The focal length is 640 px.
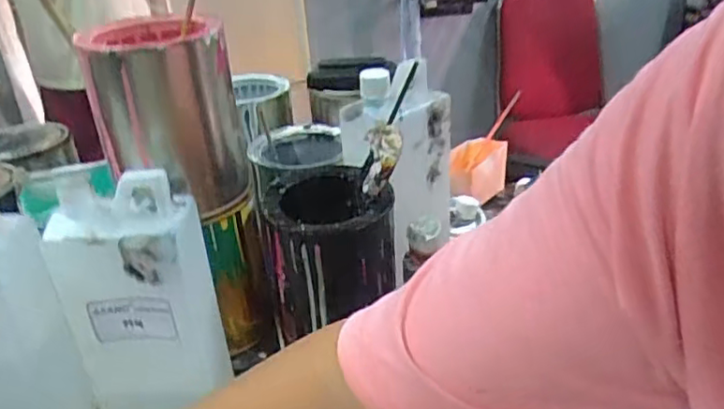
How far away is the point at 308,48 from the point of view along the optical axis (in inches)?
99.85

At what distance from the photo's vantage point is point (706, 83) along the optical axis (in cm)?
21.0

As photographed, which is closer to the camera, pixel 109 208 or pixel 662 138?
pixel 662 138

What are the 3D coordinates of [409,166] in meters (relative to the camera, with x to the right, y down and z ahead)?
(0.045, -0.036, 0.598)

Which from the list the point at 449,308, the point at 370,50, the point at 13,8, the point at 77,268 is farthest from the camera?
the point at 370,50

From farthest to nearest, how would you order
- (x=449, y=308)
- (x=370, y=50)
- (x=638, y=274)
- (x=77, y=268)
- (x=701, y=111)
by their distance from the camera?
(x=370, y=50) → (x=77, y=268) → (x=449, y=308) → (x=638, y=274) → (x=701, y=111)

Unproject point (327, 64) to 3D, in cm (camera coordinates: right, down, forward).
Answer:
(-4.2, -17.0, 77.9)

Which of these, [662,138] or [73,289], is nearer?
[662,138]

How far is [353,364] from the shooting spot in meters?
0.289

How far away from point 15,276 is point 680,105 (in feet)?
1.344

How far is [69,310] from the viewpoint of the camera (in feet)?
1.487

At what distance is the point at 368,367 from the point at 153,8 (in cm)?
176.6

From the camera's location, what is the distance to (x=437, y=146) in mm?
616

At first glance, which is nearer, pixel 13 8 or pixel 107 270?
pixel 107 270

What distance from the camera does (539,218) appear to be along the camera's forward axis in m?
0.265

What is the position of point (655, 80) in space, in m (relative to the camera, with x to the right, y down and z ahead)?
(0.106, -0.045, 0.228)

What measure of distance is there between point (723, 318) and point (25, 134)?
27.37 inches

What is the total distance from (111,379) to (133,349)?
34 mm

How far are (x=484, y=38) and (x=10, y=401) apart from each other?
8.606 ft

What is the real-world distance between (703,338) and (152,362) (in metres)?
0.385

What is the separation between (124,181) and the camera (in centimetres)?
42.8

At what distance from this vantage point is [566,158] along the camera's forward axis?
0.260 meters

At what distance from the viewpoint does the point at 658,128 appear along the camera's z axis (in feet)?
0.721
